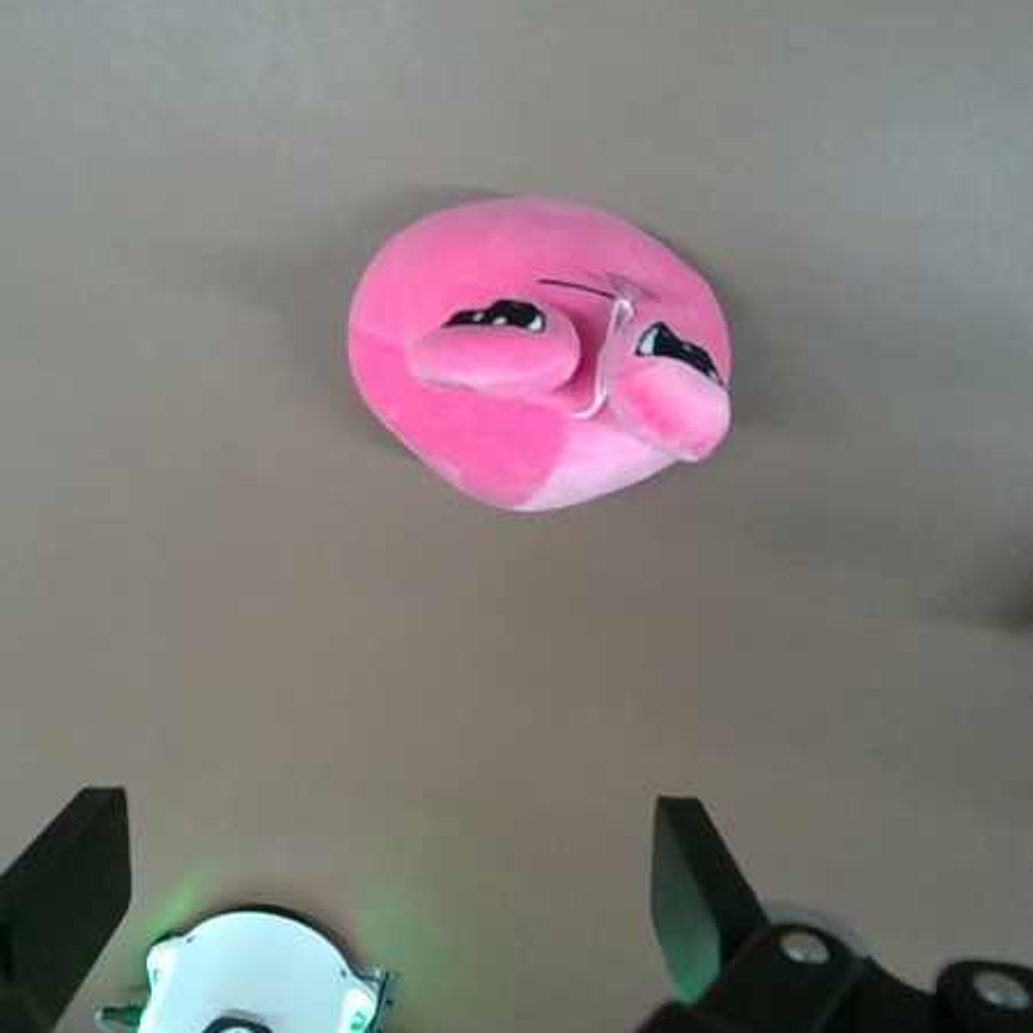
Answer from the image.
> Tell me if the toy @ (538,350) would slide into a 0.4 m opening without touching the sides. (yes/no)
Yes.
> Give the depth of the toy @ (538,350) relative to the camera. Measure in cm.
32
